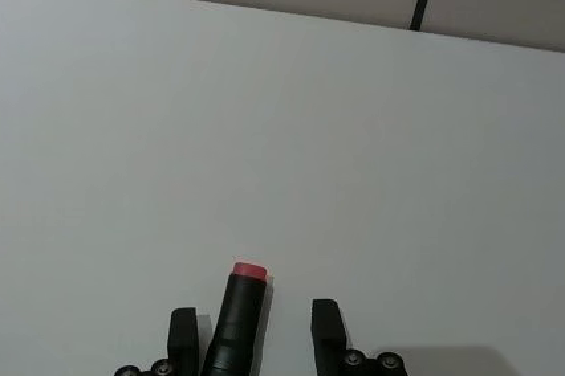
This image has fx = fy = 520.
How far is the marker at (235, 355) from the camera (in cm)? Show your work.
Actual span: about 1.4 cm
Edge pixels: (208, 350), (252, 359)
Apparent span = sqrt((252 - 208)^2 + (359 - 350)^2) = 45 px
Distance from the camera = focal length * actual span / apparent span = 520 * 1.4 / 45 = 16.2 cm
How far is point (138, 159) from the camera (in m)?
0.215
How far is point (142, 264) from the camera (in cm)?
19.5
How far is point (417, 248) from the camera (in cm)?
19.3
